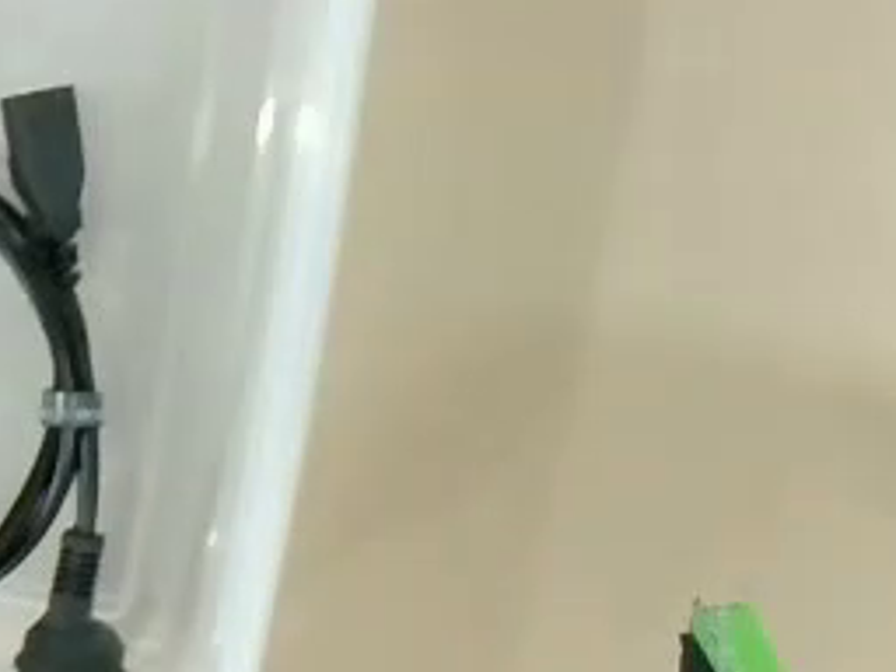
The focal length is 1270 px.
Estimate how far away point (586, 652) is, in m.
0.435
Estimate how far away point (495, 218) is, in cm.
41.1
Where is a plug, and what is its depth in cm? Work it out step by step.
Position in the image: (43, 117)
Edge pixels: (37, 94), (57, 239)
Size in the image = sqrt((57 - 37)^2 + (239 - 94)^2) = 146 px
Real size: about 4.5 cm
Depth = focal length * real size / size in the image = 1270 * 4.5 / 146 = 39.1 cm
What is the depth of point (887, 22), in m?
0.393
